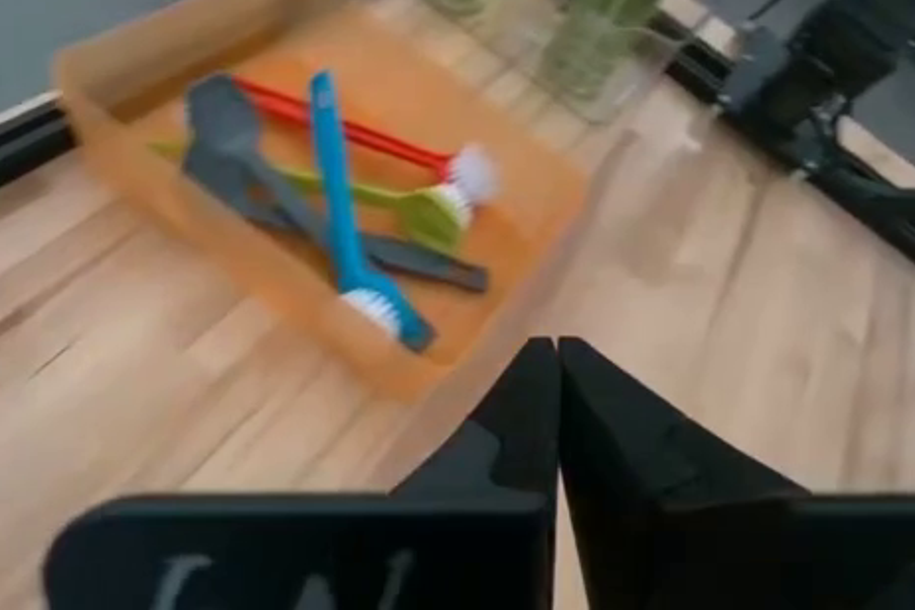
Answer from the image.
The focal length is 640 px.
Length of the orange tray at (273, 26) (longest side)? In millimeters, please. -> 284 mm.
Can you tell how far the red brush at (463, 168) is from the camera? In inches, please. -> 16.5 in.
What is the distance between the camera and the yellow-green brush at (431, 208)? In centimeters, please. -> 39.9 cm.
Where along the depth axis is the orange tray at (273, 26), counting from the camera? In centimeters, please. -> 45.0 cm.
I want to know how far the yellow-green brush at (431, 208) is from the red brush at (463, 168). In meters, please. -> 0.039 m.
